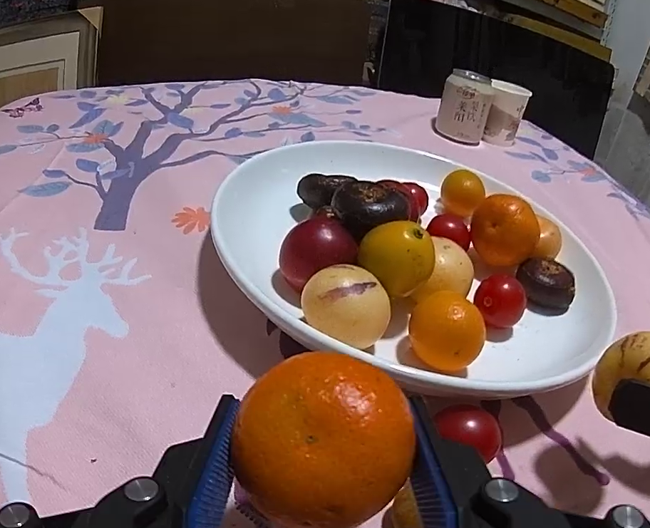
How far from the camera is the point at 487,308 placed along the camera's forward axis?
22.2cm

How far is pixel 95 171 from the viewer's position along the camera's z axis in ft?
1.101

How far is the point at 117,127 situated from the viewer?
410 millimetres

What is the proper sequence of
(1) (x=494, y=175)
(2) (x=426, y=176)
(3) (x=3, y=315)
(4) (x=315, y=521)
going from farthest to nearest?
(1) (x=494, y=175), (2) (x=426, y=176), (3) (x=3, y=315), (4) (x=315, y=521)

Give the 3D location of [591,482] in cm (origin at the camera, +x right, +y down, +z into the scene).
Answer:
(12.9, 10.2, 16.3)

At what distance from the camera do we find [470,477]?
8.0cm

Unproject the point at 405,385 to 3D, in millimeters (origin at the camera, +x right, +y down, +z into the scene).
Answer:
(32, 48, 168)

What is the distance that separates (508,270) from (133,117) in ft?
1.335

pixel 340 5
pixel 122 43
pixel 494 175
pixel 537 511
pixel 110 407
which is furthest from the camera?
pixel 340 5

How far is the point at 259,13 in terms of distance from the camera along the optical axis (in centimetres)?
115.8

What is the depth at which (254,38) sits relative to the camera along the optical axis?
119.2 cm

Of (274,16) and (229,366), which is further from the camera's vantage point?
(274,16)

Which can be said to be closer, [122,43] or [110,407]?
[110,407]

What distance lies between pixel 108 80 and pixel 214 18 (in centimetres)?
36.4

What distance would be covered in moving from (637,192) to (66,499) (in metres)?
1.917

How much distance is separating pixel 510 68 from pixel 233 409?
5.088 feet

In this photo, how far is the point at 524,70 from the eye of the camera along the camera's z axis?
4.342 ft

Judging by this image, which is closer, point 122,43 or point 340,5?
point 122,43

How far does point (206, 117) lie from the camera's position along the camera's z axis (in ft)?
1.570

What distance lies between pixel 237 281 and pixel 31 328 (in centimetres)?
11.2

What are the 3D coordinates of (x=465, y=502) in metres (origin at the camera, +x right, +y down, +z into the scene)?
(0.027, 0.045, 0.072)

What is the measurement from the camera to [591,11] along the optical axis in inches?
49.77

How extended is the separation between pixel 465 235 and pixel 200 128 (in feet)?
1.037
